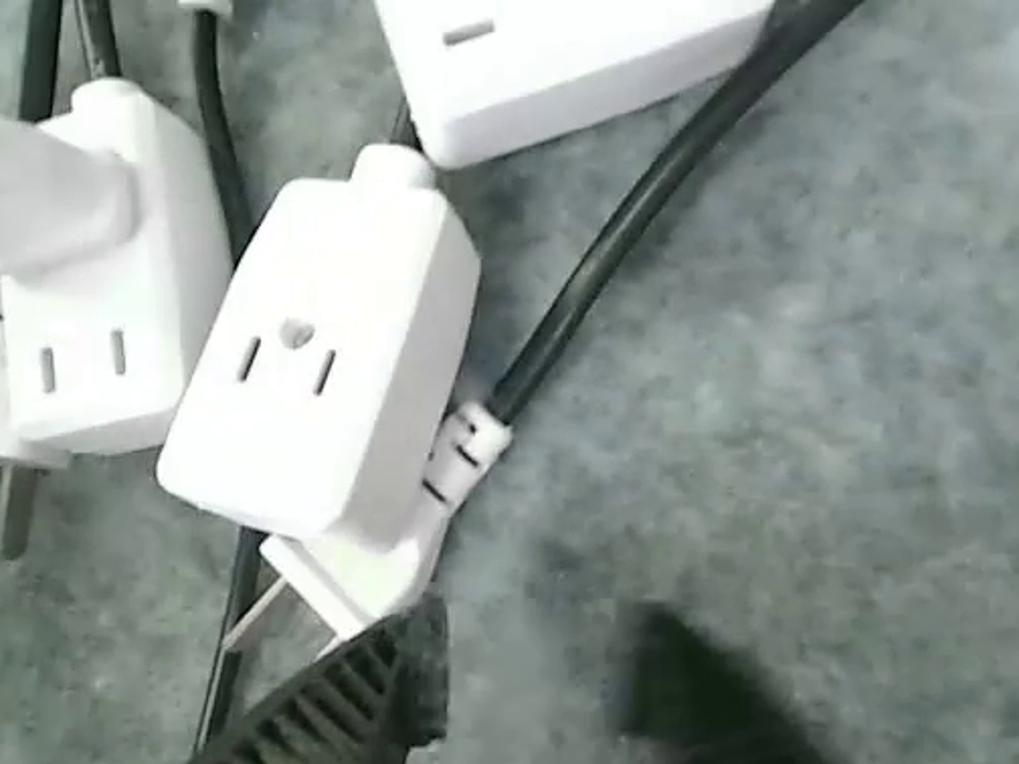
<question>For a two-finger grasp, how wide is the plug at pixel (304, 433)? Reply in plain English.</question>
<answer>The plug at pixel (304, 433) measures 3.2 centimetres across.</answer>
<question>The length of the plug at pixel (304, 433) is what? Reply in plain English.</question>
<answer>The estimated length of the plug at pixel (304, 433) is 5.5 centimetres.</answer>
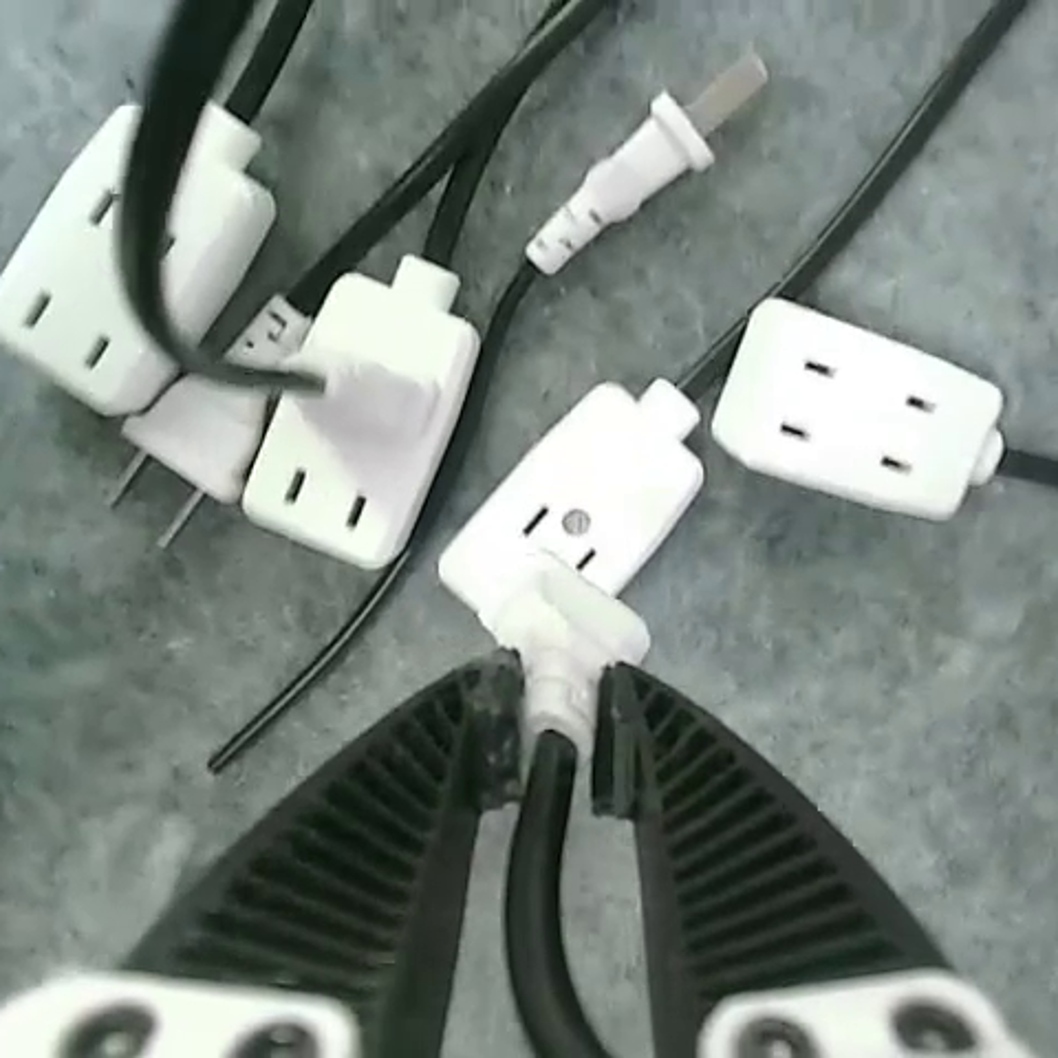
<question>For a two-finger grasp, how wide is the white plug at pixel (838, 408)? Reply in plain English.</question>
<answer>The white plug at pixel (838, 408) measures 3.0 centimetres across.</answer>
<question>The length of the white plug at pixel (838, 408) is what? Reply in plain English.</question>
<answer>The estimated length of the white plug at pixel (838, 408) is 5.6 centimetres.</answer>
